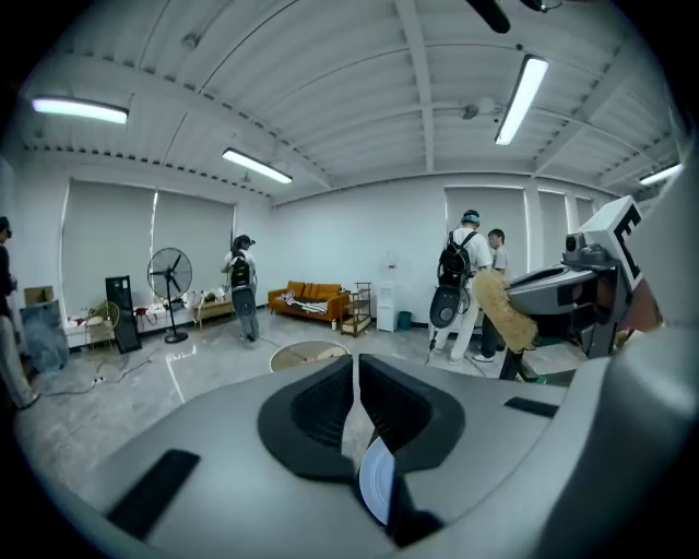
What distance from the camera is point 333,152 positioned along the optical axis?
210.8 centimetres

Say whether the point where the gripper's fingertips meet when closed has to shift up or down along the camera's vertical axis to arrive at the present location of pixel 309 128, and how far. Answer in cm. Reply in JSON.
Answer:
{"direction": "up", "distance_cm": 187.1}

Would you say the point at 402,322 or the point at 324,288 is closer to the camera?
the point at 402,322

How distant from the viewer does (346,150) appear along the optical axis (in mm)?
2065

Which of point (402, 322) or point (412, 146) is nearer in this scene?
point (412, 146)

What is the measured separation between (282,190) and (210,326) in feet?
10.438

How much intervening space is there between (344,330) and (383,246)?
1606 mm

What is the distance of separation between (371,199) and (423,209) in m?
0.963

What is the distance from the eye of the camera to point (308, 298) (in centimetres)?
323.1

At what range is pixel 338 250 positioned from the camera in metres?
3.251

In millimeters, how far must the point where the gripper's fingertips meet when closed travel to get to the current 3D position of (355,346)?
2201

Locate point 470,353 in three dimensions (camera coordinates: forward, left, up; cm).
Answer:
(174.3, -153.9, -99.4)

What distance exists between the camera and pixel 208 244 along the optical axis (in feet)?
8.366

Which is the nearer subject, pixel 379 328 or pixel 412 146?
pixel 412 146

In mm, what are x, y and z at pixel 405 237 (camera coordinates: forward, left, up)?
(2742, -949, 683)

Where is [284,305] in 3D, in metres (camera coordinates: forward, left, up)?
(3.082, 1.312, -0.564)

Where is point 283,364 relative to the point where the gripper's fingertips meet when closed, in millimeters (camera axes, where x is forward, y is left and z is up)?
(963, 504, -590)

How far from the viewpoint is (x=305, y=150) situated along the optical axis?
2.009 metres

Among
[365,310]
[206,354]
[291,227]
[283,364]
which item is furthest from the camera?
[291,227]

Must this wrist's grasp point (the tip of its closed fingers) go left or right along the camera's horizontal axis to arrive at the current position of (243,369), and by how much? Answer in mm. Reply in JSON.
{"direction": "left", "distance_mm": 1160}

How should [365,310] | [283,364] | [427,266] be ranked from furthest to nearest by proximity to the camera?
[365,310], [427,266], [283,364]

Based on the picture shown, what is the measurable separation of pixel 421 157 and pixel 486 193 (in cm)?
130.5

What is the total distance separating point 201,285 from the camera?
247.5cm

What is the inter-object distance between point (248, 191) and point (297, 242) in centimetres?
165.2

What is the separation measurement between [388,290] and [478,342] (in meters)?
1.598

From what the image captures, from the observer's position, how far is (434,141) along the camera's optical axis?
169.7cm

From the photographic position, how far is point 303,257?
3596 mm
